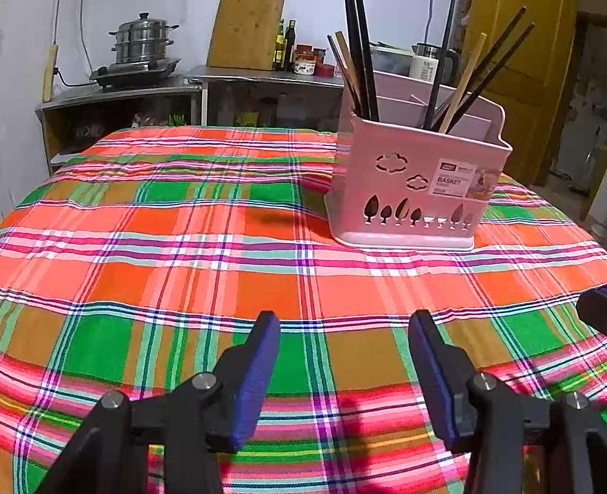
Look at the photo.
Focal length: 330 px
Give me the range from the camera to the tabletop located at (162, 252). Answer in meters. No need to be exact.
About 0.24 meters.
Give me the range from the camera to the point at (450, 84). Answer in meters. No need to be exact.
About 1.20 meters.
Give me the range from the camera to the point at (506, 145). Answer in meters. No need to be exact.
About 0.24 meters.
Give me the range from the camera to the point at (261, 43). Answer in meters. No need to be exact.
About 1.31 meters.
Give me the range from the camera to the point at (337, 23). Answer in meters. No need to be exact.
About 1.35 meters.
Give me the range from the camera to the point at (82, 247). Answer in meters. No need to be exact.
About 0.23 meters.
